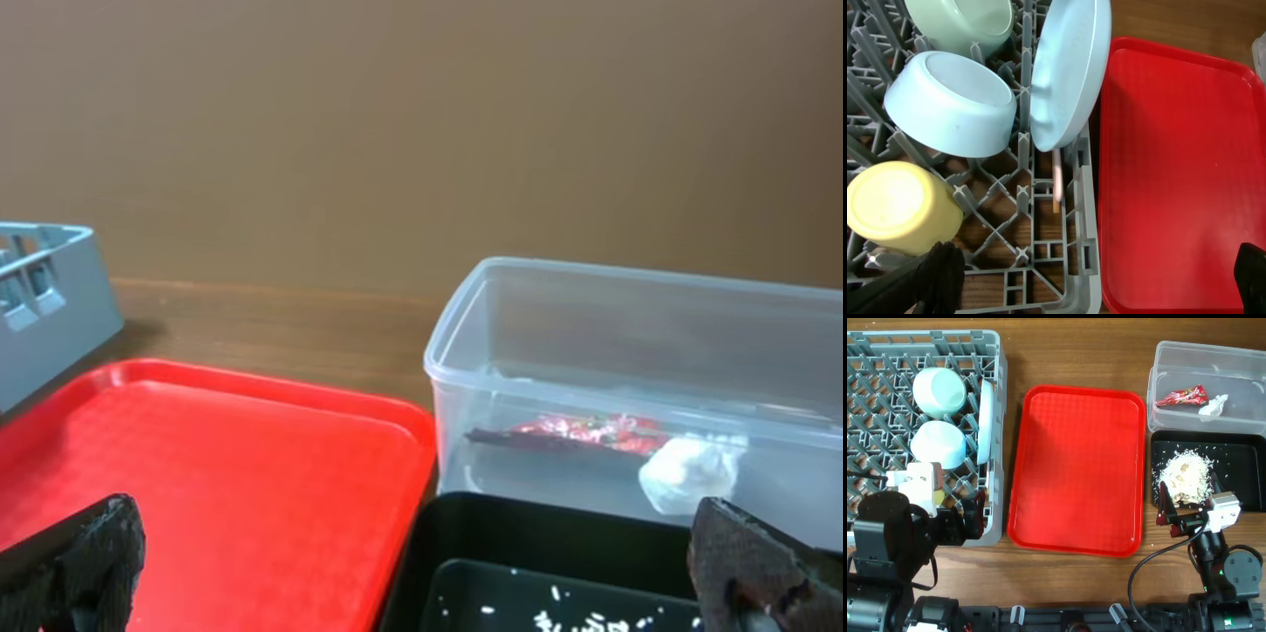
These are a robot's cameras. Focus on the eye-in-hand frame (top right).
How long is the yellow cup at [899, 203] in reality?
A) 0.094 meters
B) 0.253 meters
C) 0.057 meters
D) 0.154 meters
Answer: A) 0.094 meters
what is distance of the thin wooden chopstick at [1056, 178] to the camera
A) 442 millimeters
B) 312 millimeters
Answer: B) 312 millimeters
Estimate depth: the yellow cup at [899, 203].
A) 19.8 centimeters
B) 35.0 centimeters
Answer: A) 19.8 centimeters
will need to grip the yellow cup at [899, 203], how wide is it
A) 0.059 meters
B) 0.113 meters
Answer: A) 0.059 meters
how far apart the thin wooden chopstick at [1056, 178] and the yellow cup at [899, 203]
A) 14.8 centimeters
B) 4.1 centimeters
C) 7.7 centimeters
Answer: A) 14.8 centimeters
